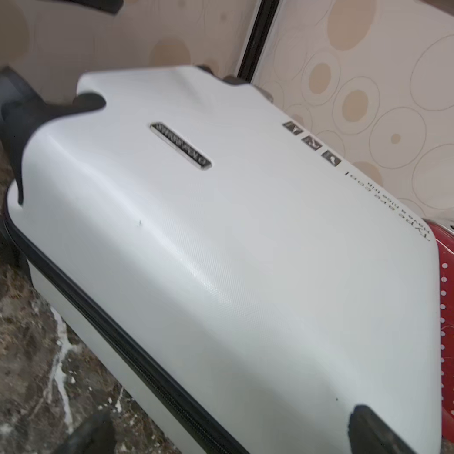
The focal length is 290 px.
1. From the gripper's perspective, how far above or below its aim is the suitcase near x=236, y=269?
0.005 m up.
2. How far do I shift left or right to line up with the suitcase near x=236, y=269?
0.002 m to the right.
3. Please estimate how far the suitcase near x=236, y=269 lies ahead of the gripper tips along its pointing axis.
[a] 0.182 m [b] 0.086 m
[b]
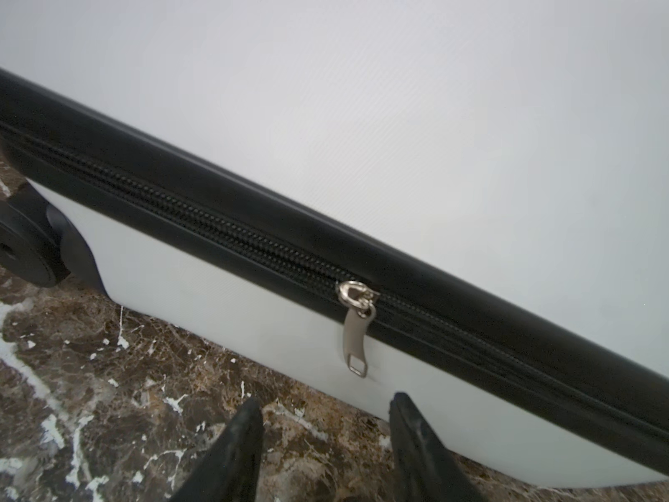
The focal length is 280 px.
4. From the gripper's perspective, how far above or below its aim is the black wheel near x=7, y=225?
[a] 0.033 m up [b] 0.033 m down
[a]
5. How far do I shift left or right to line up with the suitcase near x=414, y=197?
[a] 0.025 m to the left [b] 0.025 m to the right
[b]
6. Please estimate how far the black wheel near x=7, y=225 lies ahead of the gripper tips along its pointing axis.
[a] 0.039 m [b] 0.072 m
[b]
